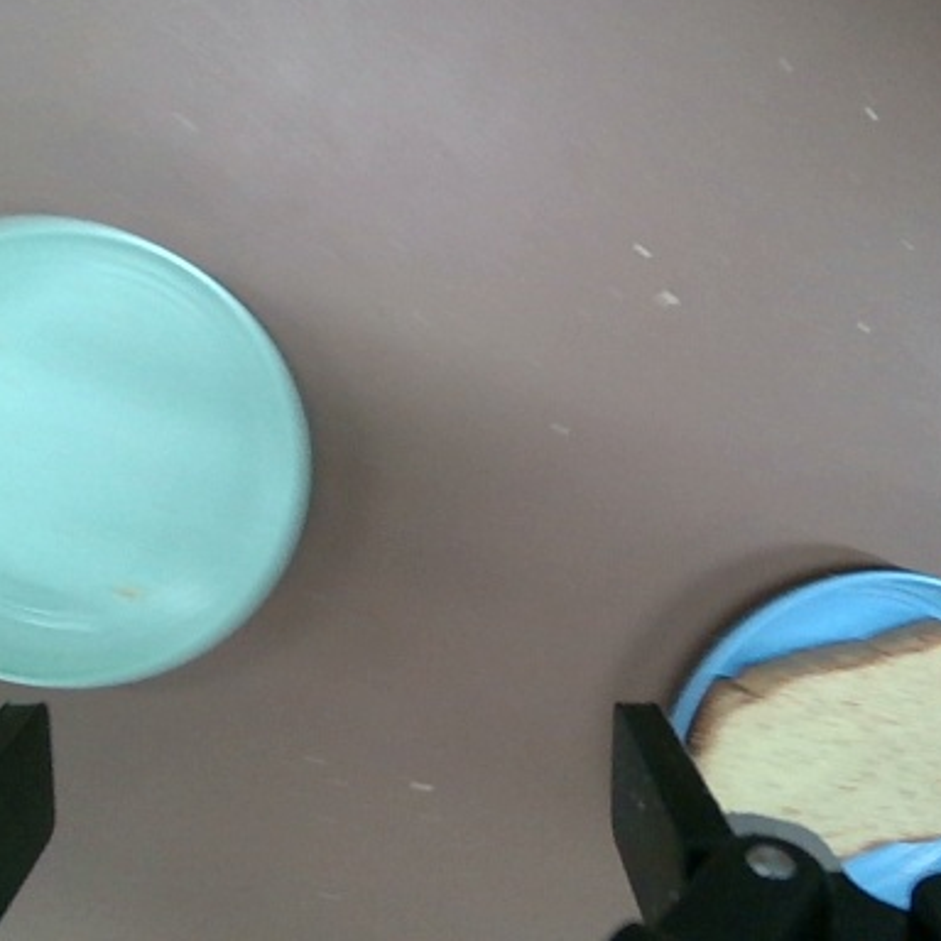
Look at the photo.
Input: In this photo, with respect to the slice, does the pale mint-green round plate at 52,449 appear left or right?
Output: Left
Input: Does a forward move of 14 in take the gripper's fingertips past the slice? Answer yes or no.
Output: Yes
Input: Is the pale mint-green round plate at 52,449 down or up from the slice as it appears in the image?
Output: Up
